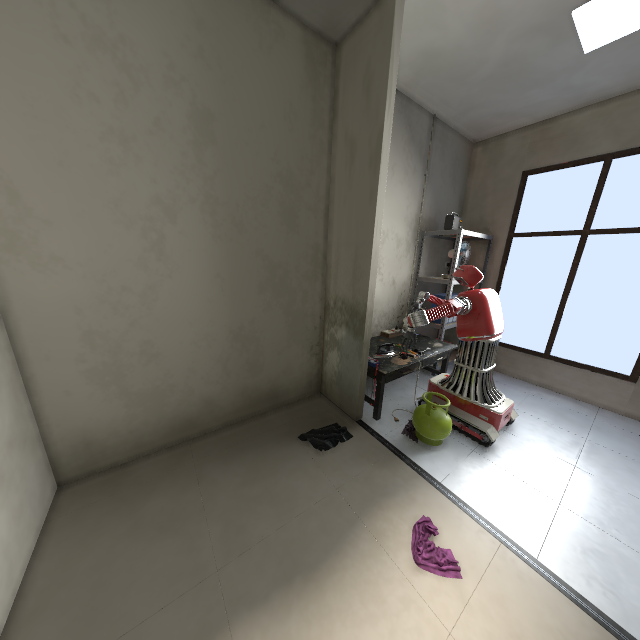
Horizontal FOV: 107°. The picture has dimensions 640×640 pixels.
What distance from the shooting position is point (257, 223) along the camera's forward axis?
4.803 feet

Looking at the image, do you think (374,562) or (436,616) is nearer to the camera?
(436,616)

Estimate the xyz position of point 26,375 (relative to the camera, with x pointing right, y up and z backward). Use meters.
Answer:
(-1.314, -0.248, -1.042)

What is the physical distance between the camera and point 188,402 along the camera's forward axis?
1478 mm

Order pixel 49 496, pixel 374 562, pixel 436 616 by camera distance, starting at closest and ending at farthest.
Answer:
pixel 436 616 → pixel 374 562 → pixel 49 496

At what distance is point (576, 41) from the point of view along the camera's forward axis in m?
1.390

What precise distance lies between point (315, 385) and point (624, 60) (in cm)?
307.9

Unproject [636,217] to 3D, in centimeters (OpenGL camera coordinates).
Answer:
(248.9, 80.6, -183.0)

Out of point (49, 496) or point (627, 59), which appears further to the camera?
point (627, 59)

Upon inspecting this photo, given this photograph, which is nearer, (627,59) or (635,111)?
(627,59)

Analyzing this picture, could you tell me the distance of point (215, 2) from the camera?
1112 millimetres

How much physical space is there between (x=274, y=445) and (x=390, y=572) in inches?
33.39

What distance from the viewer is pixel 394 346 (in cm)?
214.4

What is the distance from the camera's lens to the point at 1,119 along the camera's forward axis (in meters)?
0.854

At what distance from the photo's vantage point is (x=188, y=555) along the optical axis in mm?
951

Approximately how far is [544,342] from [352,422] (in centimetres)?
218.4

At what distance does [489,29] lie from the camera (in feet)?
4.397

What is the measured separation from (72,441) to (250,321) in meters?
1.076

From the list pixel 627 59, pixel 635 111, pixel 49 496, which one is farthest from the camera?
pixel 635 111

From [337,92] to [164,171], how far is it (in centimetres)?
122.2

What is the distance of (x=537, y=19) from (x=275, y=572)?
117.70 inches

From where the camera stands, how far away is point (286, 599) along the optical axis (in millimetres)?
840

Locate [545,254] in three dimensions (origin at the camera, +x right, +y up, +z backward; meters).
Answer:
(2.204, 0.640, -2.275)
